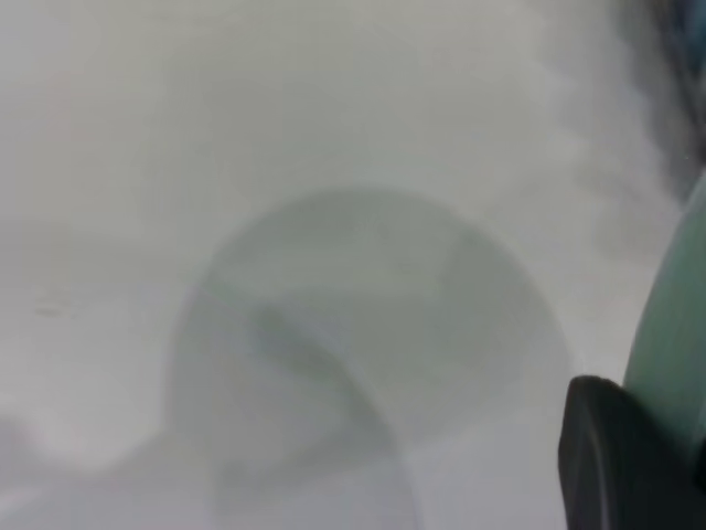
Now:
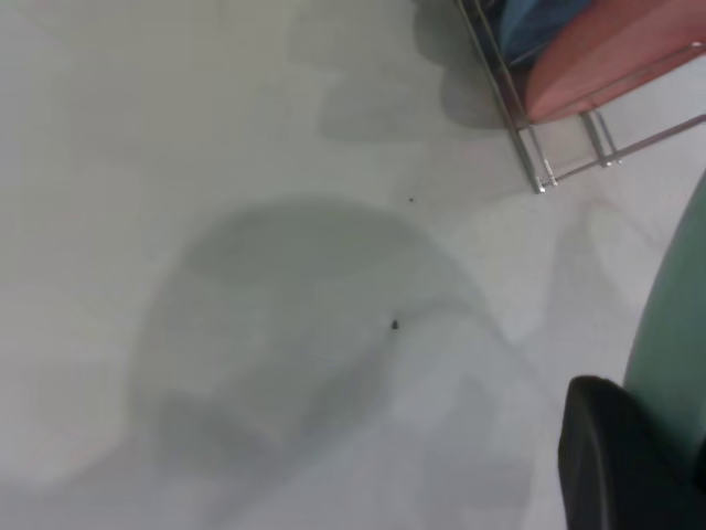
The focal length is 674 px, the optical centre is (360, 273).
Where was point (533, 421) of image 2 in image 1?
out of view
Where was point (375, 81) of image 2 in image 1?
[632, 212]
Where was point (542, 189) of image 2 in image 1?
out of view
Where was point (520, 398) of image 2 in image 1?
out of view
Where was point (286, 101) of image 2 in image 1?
[569, 220]
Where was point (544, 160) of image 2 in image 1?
out of view
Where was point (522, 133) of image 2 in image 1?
out of view
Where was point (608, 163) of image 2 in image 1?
out of view
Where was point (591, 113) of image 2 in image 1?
out of view
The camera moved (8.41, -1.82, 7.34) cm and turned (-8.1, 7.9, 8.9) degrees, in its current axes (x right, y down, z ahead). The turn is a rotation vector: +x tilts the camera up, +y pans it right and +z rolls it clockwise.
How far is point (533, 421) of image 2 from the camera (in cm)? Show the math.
Same point in image 1: out of view, so can't triangulate
Estimated depth ≈ 35.0 cm
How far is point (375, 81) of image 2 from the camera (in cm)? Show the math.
Same point in image 1: (632, 212)
Lens distortion: small
Without the rotation = (632, 212) rotated by (8.1, -7.9, -8.9) degrees = (515, 85)
Parallax in x = 515 − 375 = 140 px
Pixels from centre = 515 − 360 = 155 px
Depth = (focal length × move right − pixels from centre × move ahead) ÷ parallax = (674 × 8.41 − 155 × 7.34) ÷ 140 = (5668.34 − 1137.7) ÷ 140 = 4530.64 ÷ 140 = 32.4 cm
